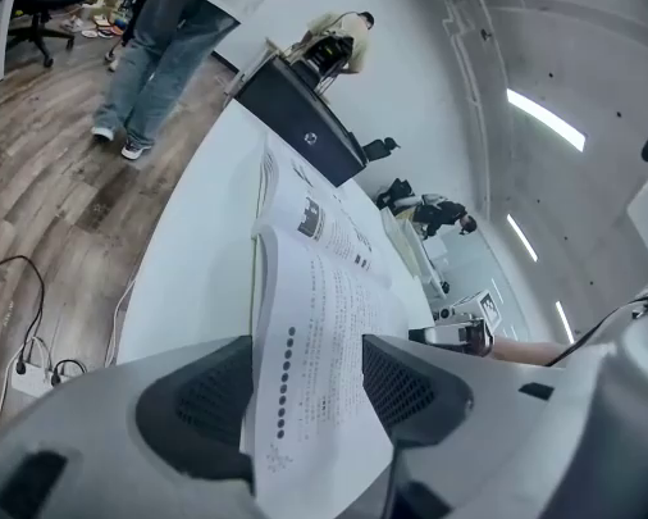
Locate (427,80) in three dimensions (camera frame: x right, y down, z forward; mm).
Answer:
(1758, -2874, 2237)

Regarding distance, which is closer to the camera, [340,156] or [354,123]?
[340,156]

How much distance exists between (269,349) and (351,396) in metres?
0.097

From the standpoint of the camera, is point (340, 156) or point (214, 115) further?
point (214, 115)

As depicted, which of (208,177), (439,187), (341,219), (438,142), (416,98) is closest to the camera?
(208,177)

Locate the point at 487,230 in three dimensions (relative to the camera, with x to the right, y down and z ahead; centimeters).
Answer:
(461.3, -74.2, 459.9)

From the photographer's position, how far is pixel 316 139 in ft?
0.899

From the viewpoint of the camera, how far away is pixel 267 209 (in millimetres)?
144

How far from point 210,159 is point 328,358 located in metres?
0.177

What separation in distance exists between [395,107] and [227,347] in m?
3.865

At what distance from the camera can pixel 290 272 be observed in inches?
4.62

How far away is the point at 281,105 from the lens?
0.219m

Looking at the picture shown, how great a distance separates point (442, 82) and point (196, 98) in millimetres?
3674

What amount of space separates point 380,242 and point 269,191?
0.394m

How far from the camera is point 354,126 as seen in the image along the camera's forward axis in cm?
289.1

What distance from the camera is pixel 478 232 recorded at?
15.604 ft

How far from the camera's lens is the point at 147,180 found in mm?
691

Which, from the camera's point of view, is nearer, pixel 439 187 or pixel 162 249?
pixel 162 249

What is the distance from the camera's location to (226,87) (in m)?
1.556

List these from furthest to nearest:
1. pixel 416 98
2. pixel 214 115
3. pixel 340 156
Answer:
pixel 416 98, pixel 214 115, pixel 340 156

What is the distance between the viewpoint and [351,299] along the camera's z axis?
165 mm

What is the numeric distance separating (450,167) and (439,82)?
6.246ft

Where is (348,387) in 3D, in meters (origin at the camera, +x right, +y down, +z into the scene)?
(0.021, 0.104, 0.144)
